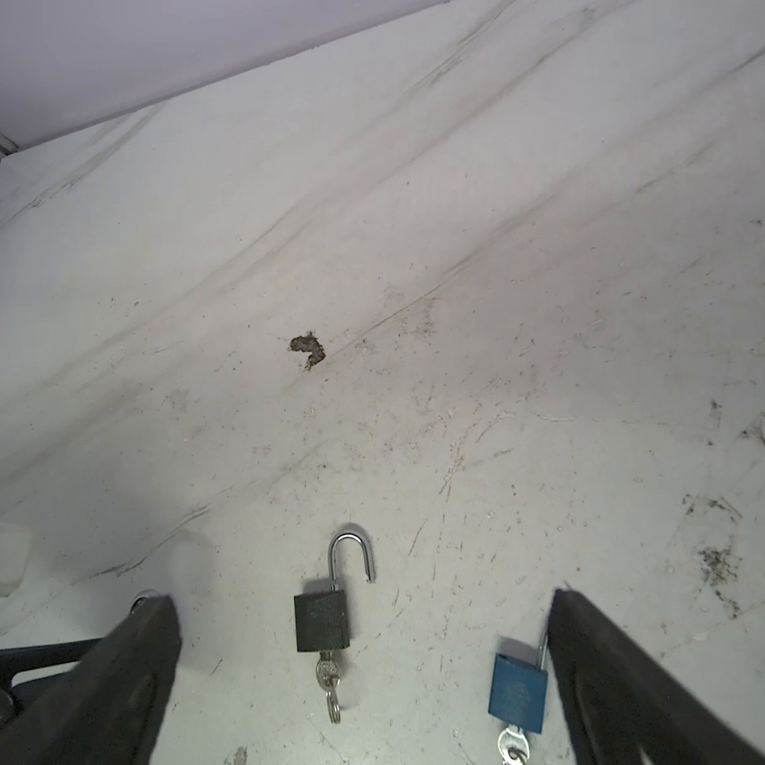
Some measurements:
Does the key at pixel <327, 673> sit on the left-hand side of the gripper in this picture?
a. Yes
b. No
a
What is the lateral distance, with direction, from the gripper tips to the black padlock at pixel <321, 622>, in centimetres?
1.9 centimetres to the left
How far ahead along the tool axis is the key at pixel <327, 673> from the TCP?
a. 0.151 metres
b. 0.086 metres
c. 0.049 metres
b
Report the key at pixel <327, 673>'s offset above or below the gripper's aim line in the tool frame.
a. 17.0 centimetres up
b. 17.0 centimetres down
b
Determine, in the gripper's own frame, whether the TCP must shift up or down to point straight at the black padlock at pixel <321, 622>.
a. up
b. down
b
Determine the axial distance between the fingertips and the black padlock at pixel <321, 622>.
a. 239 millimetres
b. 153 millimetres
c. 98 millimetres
c
